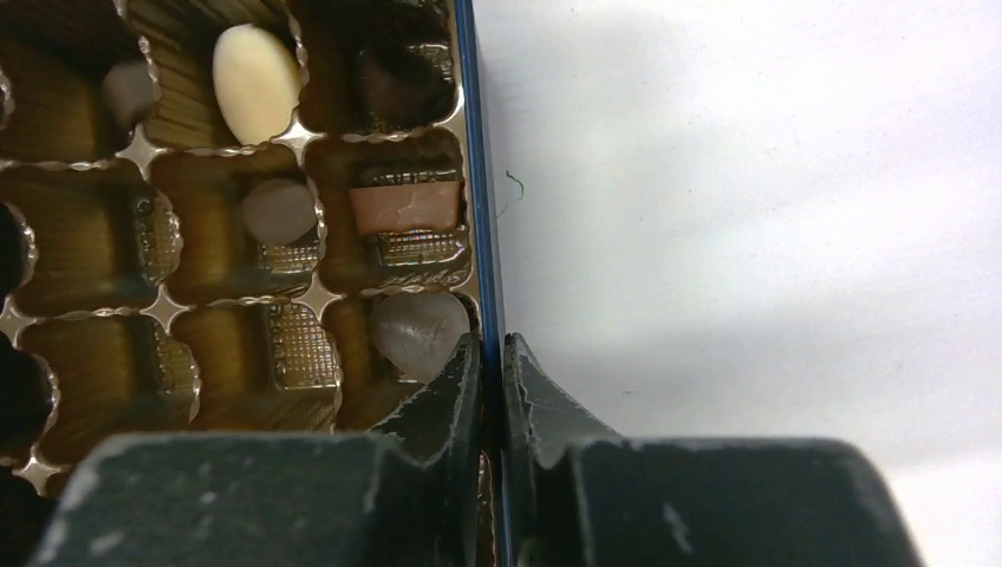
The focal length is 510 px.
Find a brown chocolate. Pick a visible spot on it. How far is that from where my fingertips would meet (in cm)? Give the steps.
Where the fingertips would meet: pixel (492, 343), depth ≈ 15.0 cm
Brown chocolate: pixel (395, 207), depth ≈ 16.1 cm
Forward = object depth − fingertip depth = 16.1 − 15.0 = 1.1 cm
Right of the fingertips ≈ -3.1 cm
Down from the fingertips ≈ -4.1 cm
Total distance = √(forward² + right² + down²) = √(1.1² + (-3.1)² + (-4.1)²) = 5.3 cm
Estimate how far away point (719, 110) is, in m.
0.176
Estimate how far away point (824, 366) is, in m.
0.182
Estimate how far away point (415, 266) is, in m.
0.172
